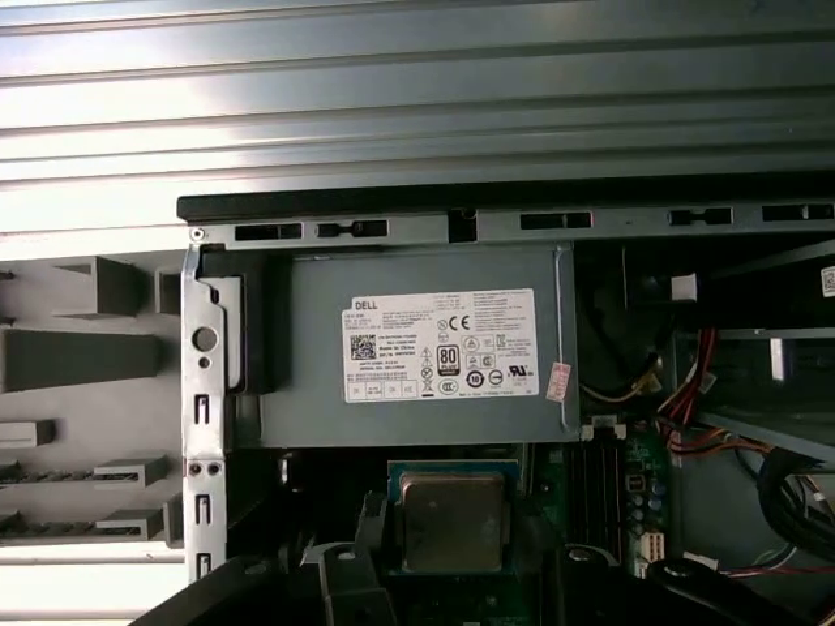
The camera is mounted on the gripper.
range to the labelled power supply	20.9 cm.
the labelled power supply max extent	11.7 cm.
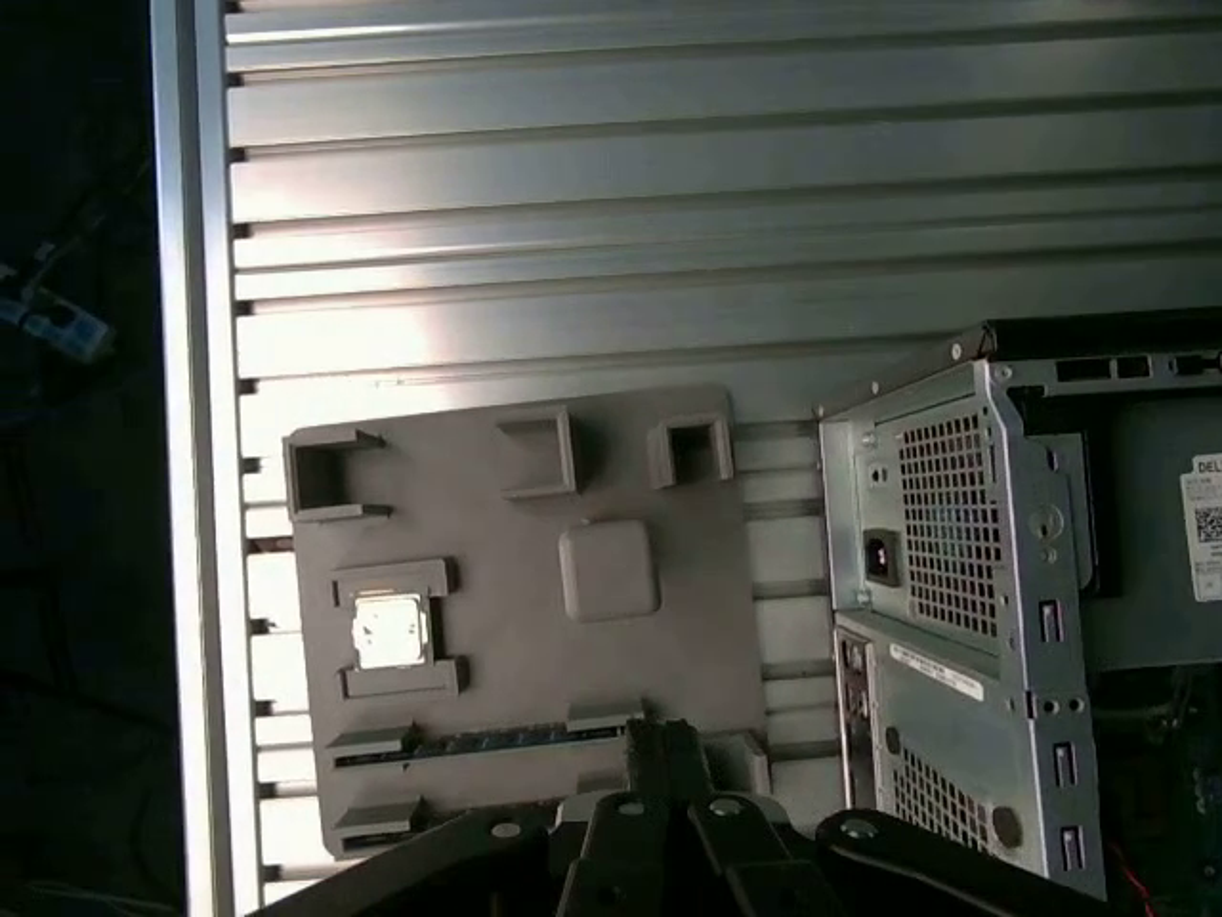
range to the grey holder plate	36.7 cm.
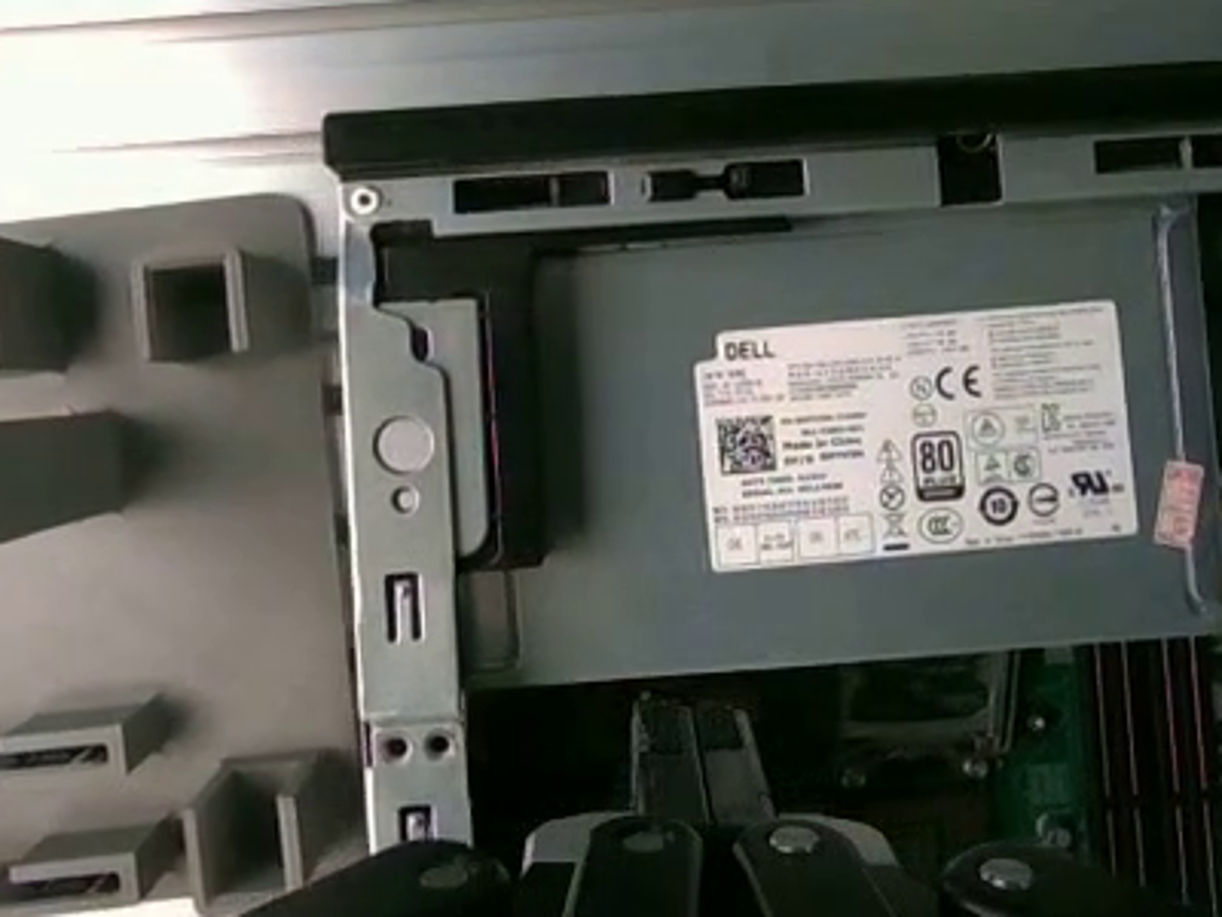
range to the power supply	21.7 cm.
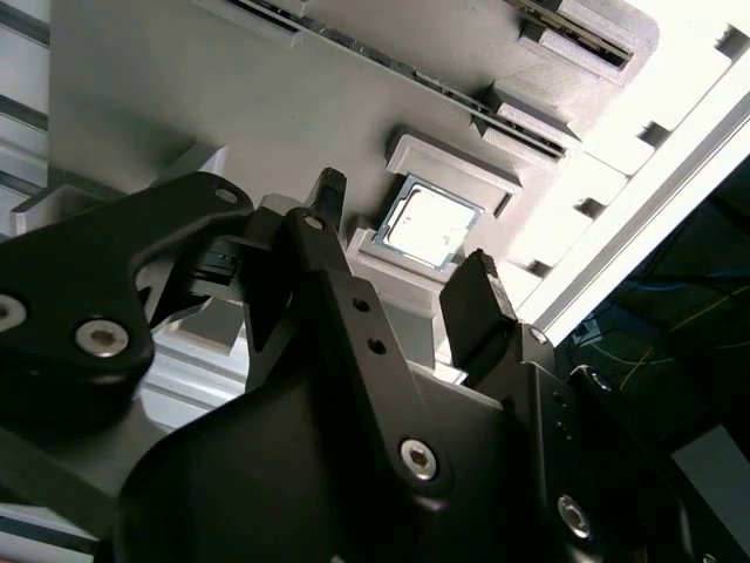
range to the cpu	20.7 cm.
